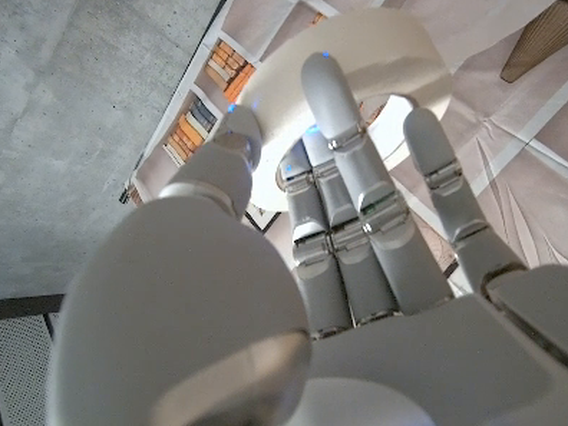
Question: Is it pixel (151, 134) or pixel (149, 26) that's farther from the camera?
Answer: Pixel (151, 134).

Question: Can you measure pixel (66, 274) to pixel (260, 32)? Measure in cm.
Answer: 112.4 cm.

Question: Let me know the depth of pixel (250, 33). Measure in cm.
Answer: 77.8 cm.

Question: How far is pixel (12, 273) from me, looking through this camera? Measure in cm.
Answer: 115.5 cm.

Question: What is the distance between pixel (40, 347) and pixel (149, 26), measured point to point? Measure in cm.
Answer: 105.2 cm.

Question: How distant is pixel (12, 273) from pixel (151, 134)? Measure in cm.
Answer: 64.7 cm.

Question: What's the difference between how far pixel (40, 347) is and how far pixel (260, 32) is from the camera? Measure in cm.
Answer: 41.4 cm.

